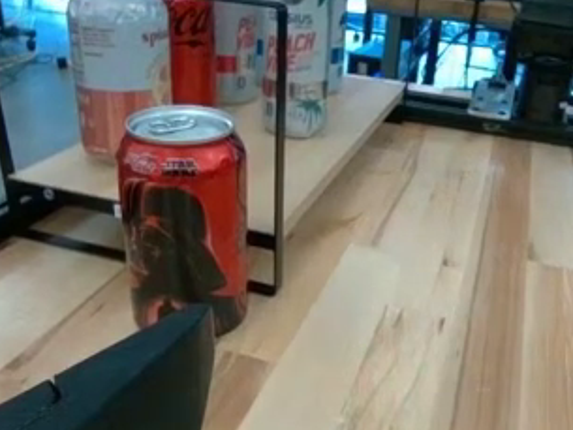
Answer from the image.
Query: Report the point-to-point distance between pixel (275, 402) and pixel (374, 222). (Unit: metres) Round it. Leave out the unit.
Result: 0.22
Query: Report the point-to-point distance between pixel (254, 42) and pixel (534, 376). (Unit: metres) Round it. Leave out the unit.
Result: 0.37
Query: Report the point-to-point distance between pixel (429, 235) and pixel (8, 380). (Unit: metres) Round it. Leave out the unit.
Result: 0.30
Query: At what distance from the camera does pixel (8, 380) appear, in metres? Round it. Leave out the unit.
Result: 0.32
Query: am i right that pixel (429, 235) is further from camera than pixel (254, 42)
Result: no
Query: Out of pixel (275, 402) and pixel (40, 32), which is closer in?
Result: pixel (275, 402)
